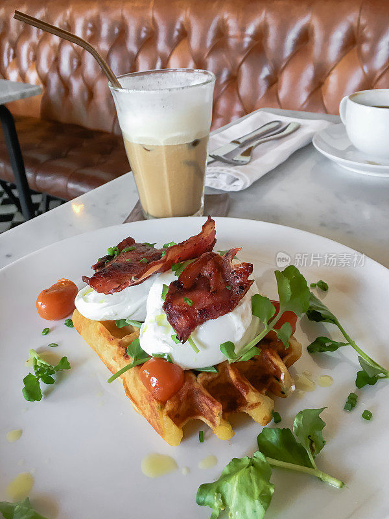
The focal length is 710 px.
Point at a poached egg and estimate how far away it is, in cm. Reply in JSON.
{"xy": [201, 335], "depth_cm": 40.7}
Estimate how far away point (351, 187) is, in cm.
63.6
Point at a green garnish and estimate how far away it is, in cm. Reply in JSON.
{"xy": [267, 311], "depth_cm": 41.6}
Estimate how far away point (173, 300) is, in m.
0.406
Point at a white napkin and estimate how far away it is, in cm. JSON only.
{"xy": [260, 153], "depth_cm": 69.1}
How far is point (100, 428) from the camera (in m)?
0.399
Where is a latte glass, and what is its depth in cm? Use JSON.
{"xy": [167, 136], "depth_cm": 54.4}
